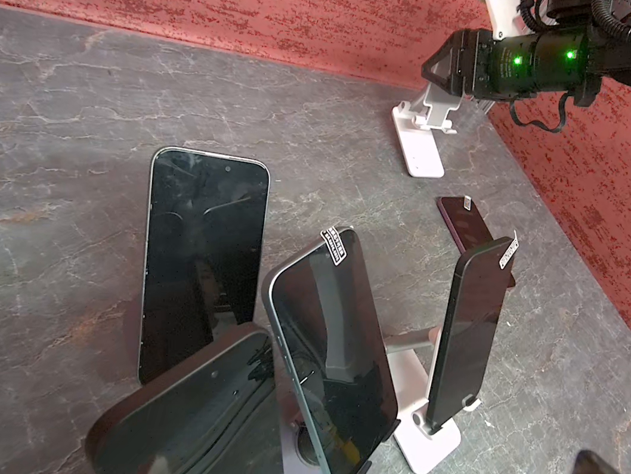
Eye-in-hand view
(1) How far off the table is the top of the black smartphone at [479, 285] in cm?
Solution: 16.5 centimeters
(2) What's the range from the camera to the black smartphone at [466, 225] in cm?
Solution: 57.6 centimeters
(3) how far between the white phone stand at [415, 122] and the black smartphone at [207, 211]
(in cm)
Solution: 39.5 centimeters
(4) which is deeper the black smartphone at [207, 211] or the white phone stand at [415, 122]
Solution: the white phone stand
